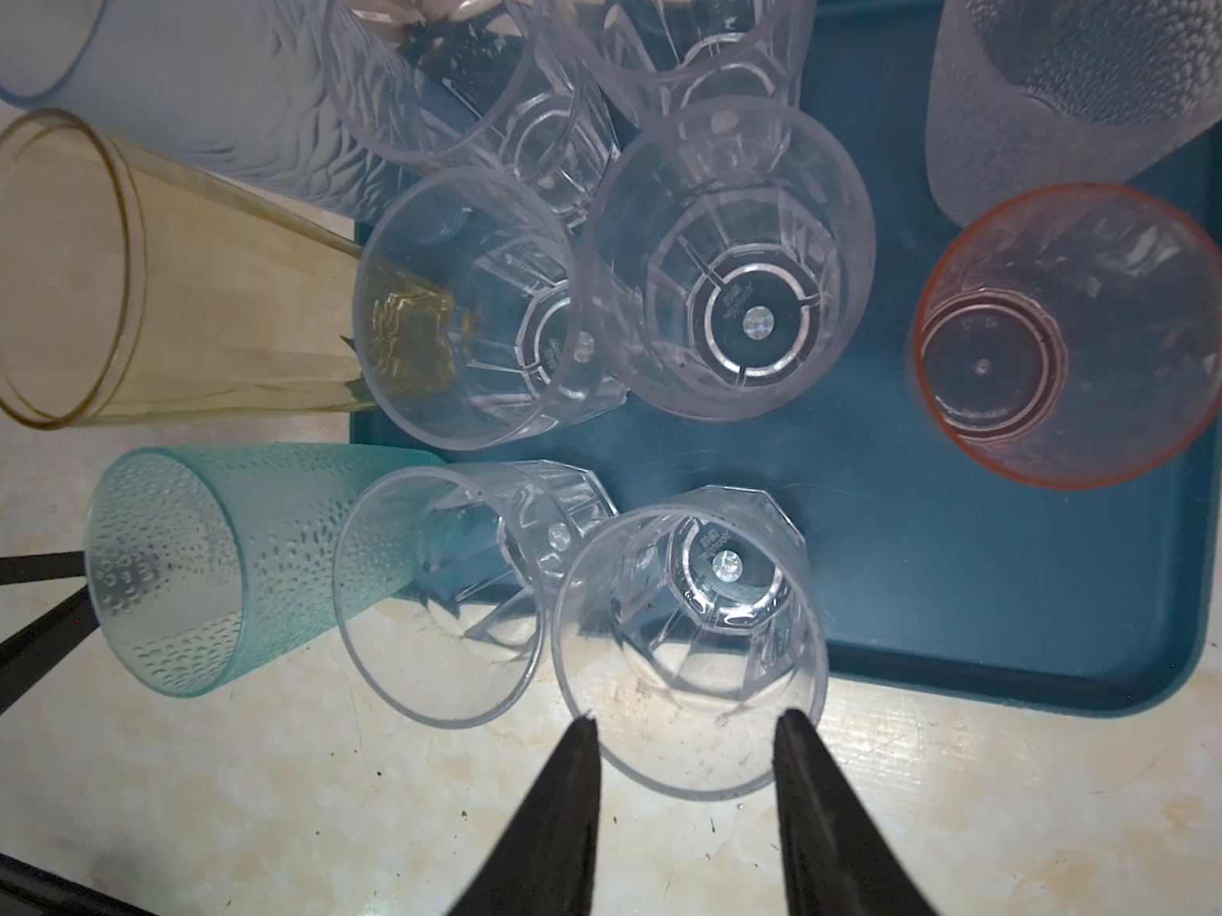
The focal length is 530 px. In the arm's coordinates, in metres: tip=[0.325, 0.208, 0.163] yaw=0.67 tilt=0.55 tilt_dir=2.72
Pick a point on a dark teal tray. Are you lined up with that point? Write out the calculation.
Dark teal tray: pixel (997, 589)
Going straight down, the gripper lands at: (780, 578)
Gap right in the picture ≈ 0.088 m
Gap up in the picture ≈ 0.000 m
Picture right, in the arm's axes = (cos(yaw), sin(yaw)) = (cos(0.67), sin(0.67)) = (0.784, 0.621)
Picture up, in the arm's axes = (-sin(yaw), cos(yaw)) = (-0.621, 0.784)
Move = gap right * picture right + gap up * picture up = 0.088 * (0.784, 0.621) + 0.000 * (-0.621, 0.784) = (0.069, 0.055) m
New position = tip + move = (0.325, 0.208) + (0.069, 0.055) = (0.394, 0.263) m
Distance to move = sqrt(0.069^2 + 0.055^2) = 0.088 m
Lined up (within 0.02 m)? 0.088 >= 0.02, so no
